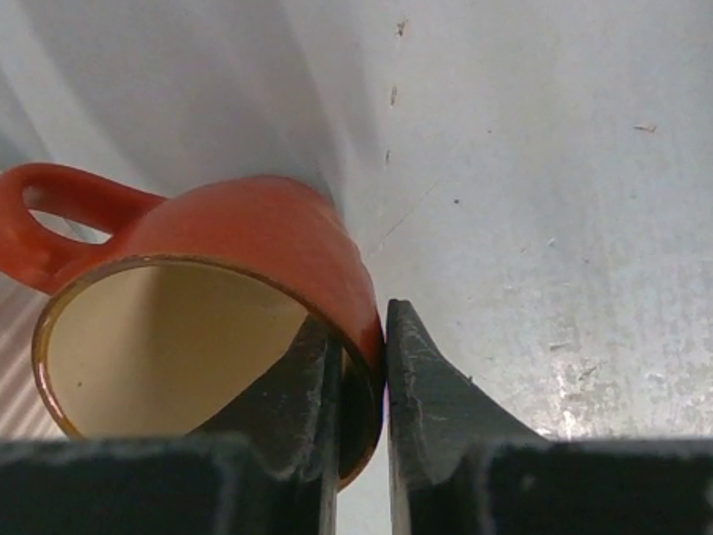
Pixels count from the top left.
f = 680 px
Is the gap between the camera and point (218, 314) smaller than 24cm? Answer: Yes
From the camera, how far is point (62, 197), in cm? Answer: 12.4cm
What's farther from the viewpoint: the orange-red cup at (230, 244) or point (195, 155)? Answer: Point (195, 155)
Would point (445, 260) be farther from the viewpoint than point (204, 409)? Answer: Yes
